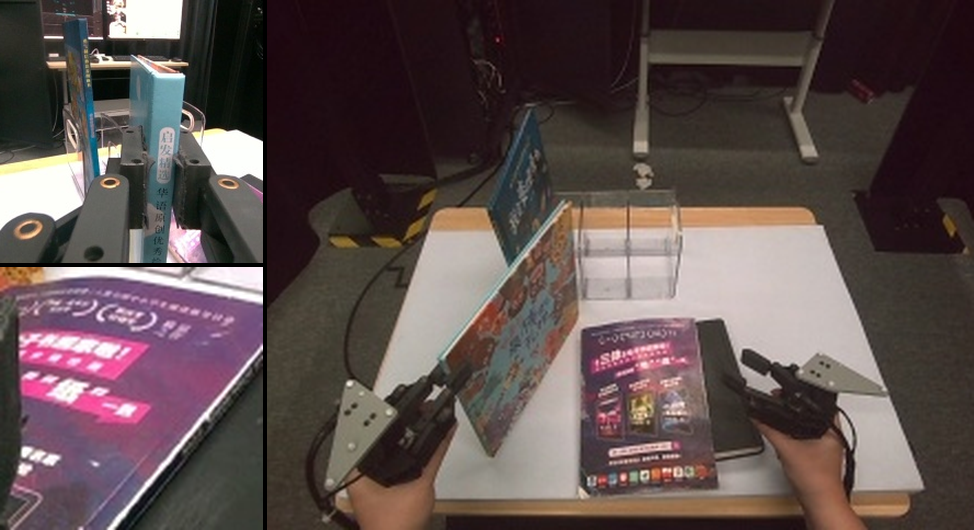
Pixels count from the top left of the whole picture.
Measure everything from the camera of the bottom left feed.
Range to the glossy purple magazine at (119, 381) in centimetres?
21.9
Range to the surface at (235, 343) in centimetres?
22.2
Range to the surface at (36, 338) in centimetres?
25.3
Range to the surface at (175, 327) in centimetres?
23.8
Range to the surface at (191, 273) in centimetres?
35.4
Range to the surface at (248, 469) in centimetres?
18.6
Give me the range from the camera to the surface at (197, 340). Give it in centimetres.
22.8
